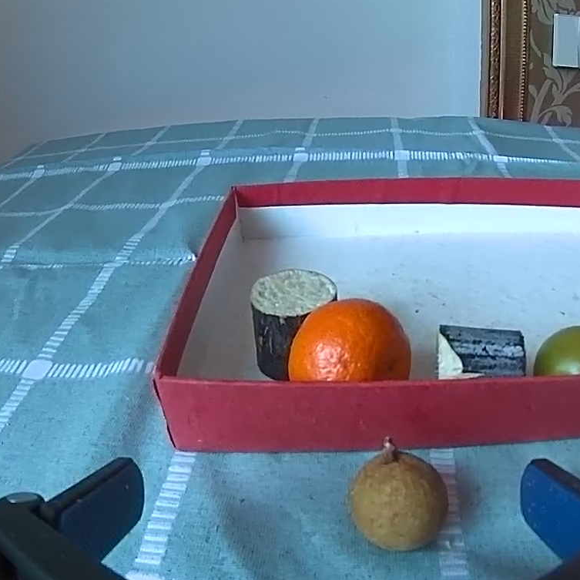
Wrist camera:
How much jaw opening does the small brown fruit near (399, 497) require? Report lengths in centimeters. 2.7 cm
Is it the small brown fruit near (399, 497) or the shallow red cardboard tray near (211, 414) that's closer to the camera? the small brown fruit
